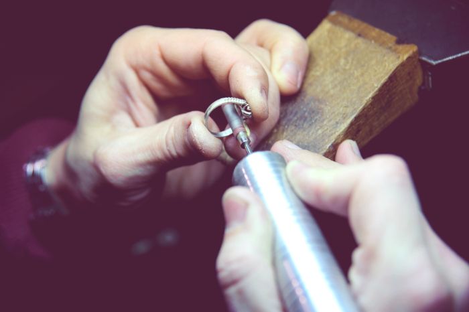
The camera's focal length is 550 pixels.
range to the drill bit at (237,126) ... 9 inches
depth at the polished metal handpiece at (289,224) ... 8 inches
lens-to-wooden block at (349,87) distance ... 10 inches
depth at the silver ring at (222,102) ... 9 inches
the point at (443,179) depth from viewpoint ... 14 inches
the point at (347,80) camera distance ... 11 inches
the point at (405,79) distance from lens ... 10 inches
